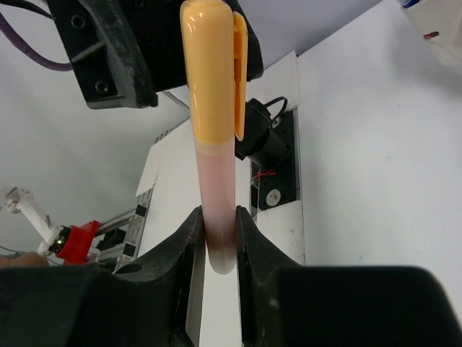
**Question:** pointing line of jaws within 5 cm of the pen at (214, 32)
Write 1 for yes and 0 for no.
**Answer:** 0

